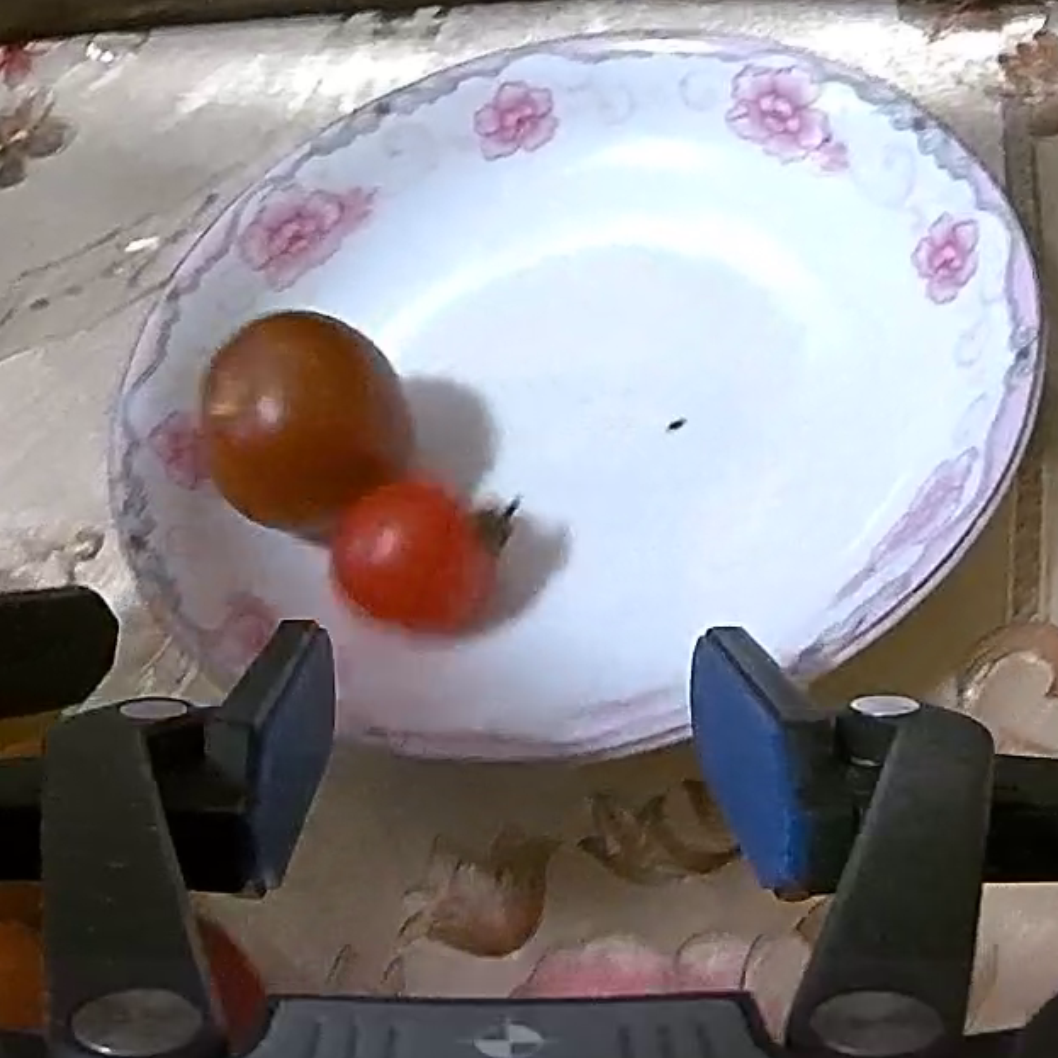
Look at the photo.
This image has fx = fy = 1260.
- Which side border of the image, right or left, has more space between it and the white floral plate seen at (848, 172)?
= left
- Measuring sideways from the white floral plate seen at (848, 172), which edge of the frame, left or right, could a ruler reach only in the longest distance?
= left
